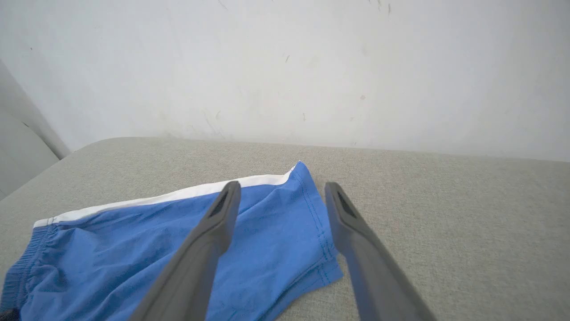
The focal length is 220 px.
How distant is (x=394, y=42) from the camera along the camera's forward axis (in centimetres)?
37.0

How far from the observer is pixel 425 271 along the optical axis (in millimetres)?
186

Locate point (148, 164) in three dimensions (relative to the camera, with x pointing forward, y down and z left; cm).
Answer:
(37.6, 0.8, 23.1)

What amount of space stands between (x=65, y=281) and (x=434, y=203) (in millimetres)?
376

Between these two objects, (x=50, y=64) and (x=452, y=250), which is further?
(x=50, y=64)

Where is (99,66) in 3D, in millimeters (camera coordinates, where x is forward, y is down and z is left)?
(561, -246, 484)

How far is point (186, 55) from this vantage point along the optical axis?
1.581ft

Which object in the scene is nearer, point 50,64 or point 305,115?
point 305,115

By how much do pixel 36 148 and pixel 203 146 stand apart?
0.87m

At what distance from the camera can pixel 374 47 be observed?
383 mm

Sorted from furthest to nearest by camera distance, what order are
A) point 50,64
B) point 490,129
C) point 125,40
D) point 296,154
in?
point 50,64 → point 125,40 → point 490,129 → point 296,154

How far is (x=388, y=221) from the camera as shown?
0.23 m

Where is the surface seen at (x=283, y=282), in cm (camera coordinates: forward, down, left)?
(17.8, 10.0, -0.1)

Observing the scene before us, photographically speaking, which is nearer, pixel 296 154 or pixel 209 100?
pixel 296 154

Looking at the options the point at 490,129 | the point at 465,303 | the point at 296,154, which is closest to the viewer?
the point at 465,303

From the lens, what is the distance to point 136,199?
0.28 metres

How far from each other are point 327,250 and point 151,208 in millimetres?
198

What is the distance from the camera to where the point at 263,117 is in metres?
0.53

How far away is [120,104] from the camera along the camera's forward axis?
62.7cm

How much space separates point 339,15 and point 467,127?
0.33m

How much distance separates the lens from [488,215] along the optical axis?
23.0cm

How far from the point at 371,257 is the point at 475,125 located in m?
0.51

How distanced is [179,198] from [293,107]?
319mm
